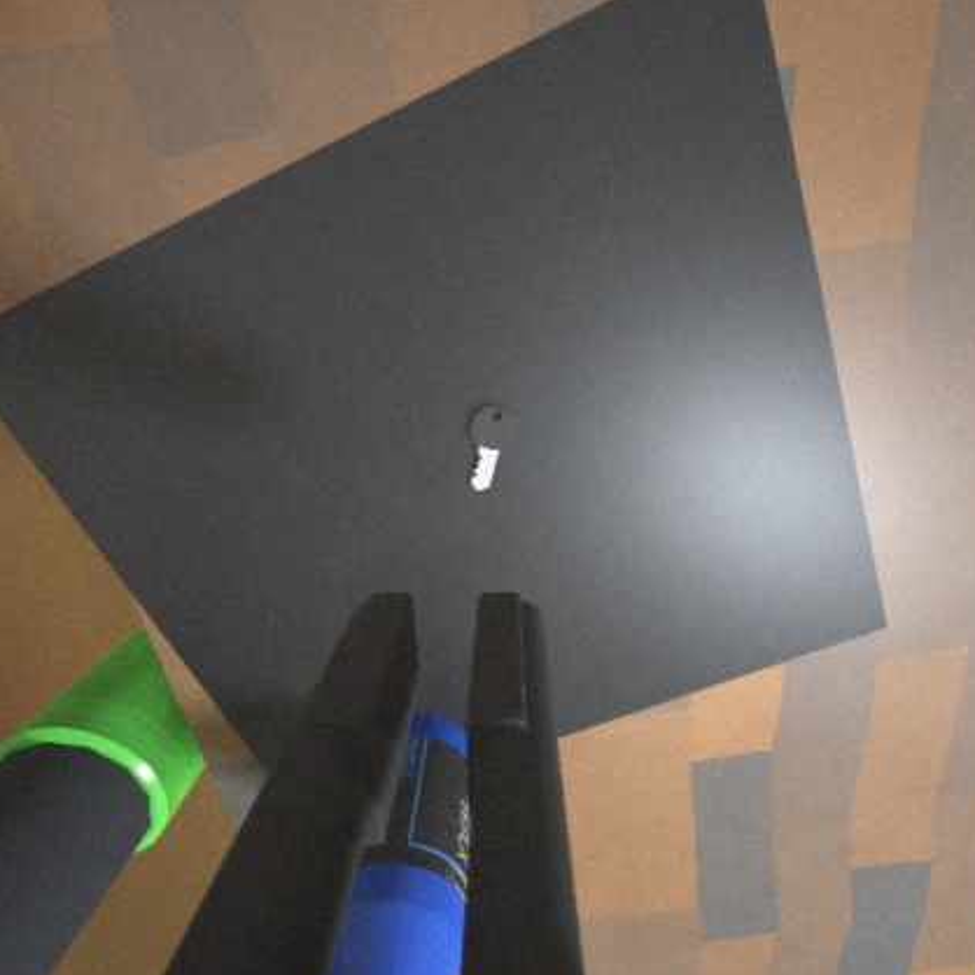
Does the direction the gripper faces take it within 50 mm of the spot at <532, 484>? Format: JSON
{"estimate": true}
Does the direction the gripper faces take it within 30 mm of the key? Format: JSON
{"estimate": true}
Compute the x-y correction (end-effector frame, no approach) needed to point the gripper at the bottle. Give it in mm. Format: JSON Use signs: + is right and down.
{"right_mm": -24, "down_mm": 135}
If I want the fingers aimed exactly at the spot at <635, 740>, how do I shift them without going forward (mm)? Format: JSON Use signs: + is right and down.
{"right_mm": 83, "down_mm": 150}
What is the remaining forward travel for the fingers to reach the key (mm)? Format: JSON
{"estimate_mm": 118}
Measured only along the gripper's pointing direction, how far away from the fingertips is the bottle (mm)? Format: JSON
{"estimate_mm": 19}
